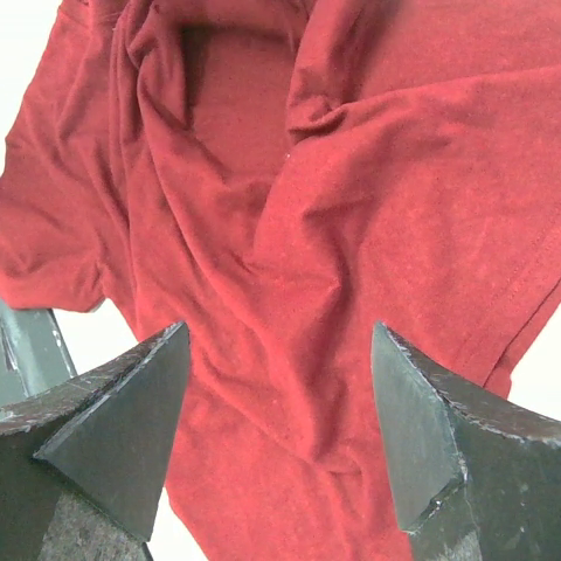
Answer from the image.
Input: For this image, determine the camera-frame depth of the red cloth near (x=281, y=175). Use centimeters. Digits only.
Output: 29
